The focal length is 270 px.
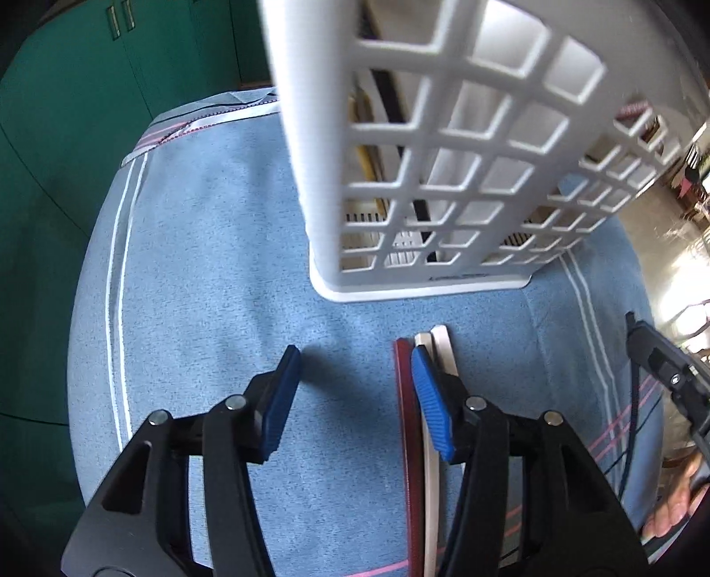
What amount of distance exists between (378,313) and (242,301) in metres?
0.07

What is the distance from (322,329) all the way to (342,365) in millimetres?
20

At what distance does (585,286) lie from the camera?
15.4 centimetres

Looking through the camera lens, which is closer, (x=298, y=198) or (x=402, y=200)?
(x=402, y=200)

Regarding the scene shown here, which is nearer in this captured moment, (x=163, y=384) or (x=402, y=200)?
(x=402, y=200)

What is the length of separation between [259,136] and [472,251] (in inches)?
6.82

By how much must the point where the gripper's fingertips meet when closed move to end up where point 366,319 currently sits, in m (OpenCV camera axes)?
(0.006, -0.016, 0.005)

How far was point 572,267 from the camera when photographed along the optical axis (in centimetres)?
15.9

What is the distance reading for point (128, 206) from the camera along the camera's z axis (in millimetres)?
150

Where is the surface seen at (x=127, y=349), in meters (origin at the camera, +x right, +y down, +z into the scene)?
(-0.133, 0.039, 0.114)

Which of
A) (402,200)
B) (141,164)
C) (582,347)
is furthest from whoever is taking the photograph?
(141,164)

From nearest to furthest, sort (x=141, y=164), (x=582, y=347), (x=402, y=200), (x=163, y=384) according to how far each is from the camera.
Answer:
(x=402, y=200), (x=163, y=384), (x=582, y=347), (x=141, y=164)

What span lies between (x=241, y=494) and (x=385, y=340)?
99mm

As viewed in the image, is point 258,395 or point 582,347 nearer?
point 258,395

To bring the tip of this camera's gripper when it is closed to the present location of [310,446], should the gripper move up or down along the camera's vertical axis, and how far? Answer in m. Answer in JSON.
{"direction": "down", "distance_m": 0.041}

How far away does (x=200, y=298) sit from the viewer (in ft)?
0.43

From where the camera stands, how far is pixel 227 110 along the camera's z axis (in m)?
0.19

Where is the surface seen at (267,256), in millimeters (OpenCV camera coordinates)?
(-48, -14, 144)

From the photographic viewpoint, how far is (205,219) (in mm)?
149

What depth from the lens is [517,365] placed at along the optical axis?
13.1 cm

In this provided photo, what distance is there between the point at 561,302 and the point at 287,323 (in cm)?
17.5

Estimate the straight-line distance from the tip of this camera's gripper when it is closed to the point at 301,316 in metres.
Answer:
0.03

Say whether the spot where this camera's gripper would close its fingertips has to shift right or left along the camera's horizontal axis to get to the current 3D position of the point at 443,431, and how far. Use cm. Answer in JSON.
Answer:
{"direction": "right", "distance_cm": 2.6}

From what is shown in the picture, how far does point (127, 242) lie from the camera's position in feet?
0.46

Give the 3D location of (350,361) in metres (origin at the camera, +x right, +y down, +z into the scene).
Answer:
(-0.002, 0.038, 0.127)

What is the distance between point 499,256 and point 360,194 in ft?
0.26

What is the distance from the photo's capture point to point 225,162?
0.547 ft
